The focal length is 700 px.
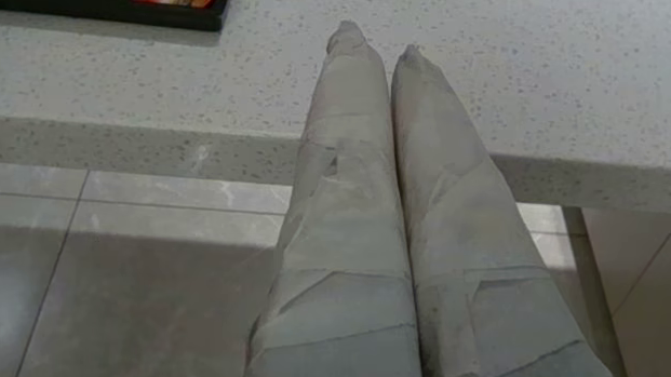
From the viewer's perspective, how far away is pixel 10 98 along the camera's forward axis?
35.1cm

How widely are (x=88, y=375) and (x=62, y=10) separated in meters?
0.87

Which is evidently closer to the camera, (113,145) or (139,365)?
(113,145)

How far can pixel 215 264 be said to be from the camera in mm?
1268

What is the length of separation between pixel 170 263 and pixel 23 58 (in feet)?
3.01

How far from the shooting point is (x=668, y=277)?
3.303 feet

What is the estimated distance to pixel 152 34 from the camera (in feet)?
1.29

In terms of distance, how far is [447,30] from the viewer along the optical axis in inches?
16.84

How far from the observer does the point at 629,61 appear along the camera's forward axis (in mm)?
427

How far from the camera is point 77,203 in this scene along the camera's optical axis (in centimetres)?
130.5

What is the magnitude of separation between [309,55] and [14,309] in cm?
97.7

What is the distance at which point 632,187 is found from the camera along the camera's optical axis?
385mm

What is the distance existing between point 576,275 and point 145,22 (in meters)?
1.09

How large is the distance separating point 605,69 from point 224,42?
23.0cm

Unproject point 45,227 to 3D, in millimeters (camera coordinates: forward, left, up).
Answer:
(1269, 526, -69)

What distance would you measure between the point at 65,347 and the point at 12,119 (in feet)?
2.96

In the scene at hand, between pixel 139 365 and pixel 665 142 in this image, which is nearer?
pixel 665 142

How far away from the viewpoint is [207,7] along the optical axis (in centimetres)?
40.3

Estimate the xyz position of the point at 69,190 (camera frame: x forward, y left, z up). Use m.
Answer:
(1.319, 0.503, -0.002)

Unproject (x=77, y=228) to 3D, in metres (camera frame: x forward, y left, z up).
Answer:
(1.276, 0.471, -0.071)
